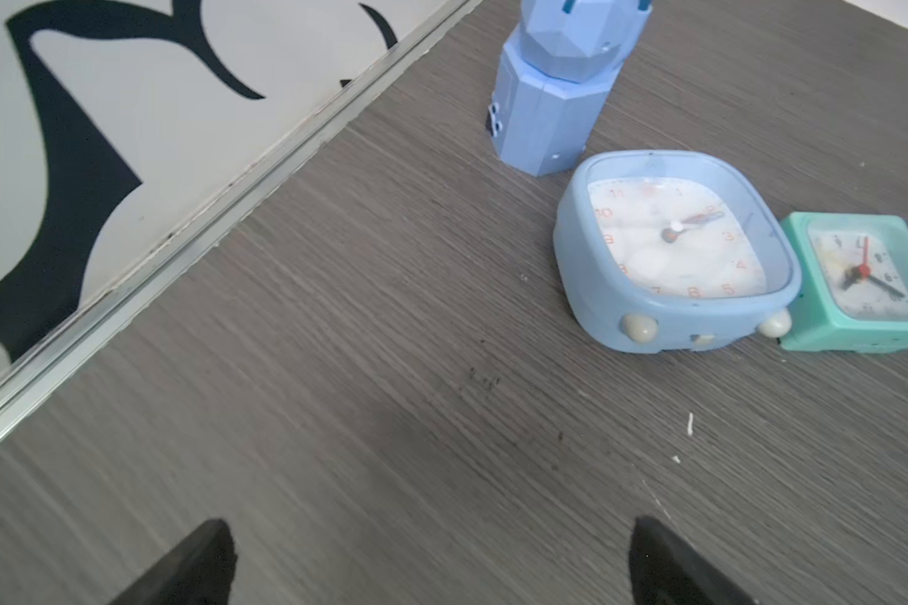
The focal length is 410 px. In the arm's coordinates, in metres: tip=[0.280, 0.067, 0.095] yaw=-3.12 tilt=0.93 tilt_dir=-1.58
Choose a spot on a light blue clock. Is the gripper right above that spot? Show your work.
Light blue clock: at (674, 249)
Going straight down, the gripper lands at: (412, 540)
Offset right in the image ≈ 0.111 m
Offset up in the image ≈ 0.106 m
Image right, in the arm's axes = (cos(yaw), sin(yaw)) = (cos(-3.12), sin(-3.12)) = (-1.000, -0.022)
Image up, in the arm's axes = (-sin(yaw), cos(yaw)) = (0.022, -1.000)
Move = offset right × image right + offset up × image up = 0.111 × (-1.000, -0.022) + 0.106 × (0.022, -1.000) = (-0.109, -0.108) m
Target = tip + move = (0.280, 0.067) + (-0.109, -0.108) = (0.171, -0.041) m
Distance to move = √((-0.109)² + (-0.108)²) = 0.153 m
Lined up (within 0.02 m)? 0.153 ≥ 0.02, so no
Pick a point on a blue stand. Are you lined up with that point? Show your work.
Blue stand: at (554, 91)
Going straight down, the gripper lands at: (412, 540)
Offset right in the image ≈ 0.064 m
Offset up in the image ≈ 0.180 m
Image right, in the arm's axes = (cos(yaw), sin(yaw)) = (cos(-3.12), sin(-3.12)) = (-1.000, -0.022)
Image up, in the arm's axes = (-sin(yaw), cos(yaw)) = (0.022, -1.000)
Move = offset right × image right + offset up × image up = 0.064 × (-1.000, -0.022) + 0.180 × (0.022, -1.000) = (-0.060, -0.181) m
Target = tip + move = (0.280, 0.067) + (-0.060, -0.181) = (0.220, -0.114) m
Distance to move = √((-0.060)² + (-0.181)²) = 0.191 m
Lined up (within 0.02 m)? 0.191 ≥ 0.02, so no
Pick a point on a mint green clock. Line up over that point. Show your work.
Mint green clock: at (862, 281)
Going straight down, the gripper lands at: (412, 540)
Offset right in the image ≈ 0.210 m
Offset up in the image ≈ 0.100 m
Image right, in the arm's axes = (cos(yaw), sin(yaw)) = (cos(-3.12), sin(-3.12)) = (-1.000, -0.022)
Image up, in the arm's axes = (-sin(yaw), cos(yaw)) = (0.022, -1.000)
Move = offset right × image right + offset up × image up = 0.210 × (-1.000, -0.022) + 0.100 × (0.022, -1.000) = (-0.208, -0.105) m
Target = tip + move = (0.280, 0.067) + (-0.208, -0.105) = (0.072, -0.038) m
Distance to move = √((-0.208)² + (-0.105)²) = 0.233 m
Lined up before moving (within 0.02 m)? 0.233 ≥ 0.02, so no
